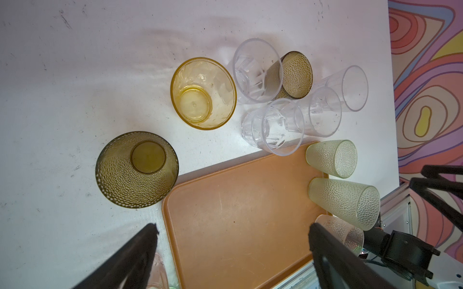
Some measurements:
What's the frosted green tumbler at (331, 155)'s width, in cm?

Around 6.5 cm.

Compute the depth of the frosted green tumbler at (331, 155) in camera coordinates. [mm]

Around 317 mm.

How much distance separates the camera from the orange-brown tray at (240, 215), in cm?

Around 32.3 cm.

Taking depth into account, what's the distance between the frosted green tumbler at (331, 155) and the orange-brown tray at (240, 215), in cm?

Around 21.1 cm.

